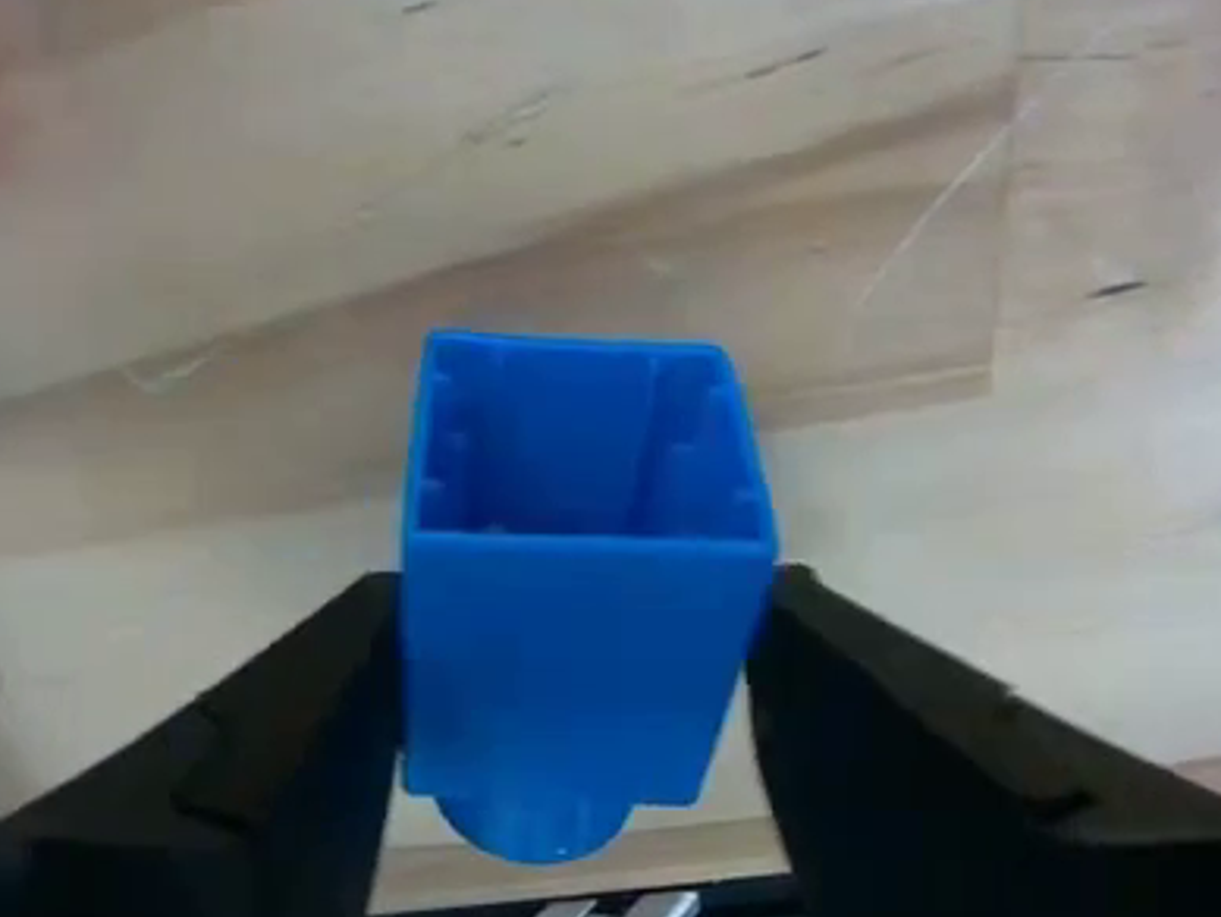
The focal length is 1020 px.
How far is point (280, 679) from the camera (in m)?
0.078
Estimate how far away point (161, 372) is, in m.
0.113
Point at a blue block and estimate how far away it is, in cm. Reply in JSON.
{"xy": [585, 504], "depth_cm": 11.3}
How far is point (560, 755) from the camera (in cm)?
10.1
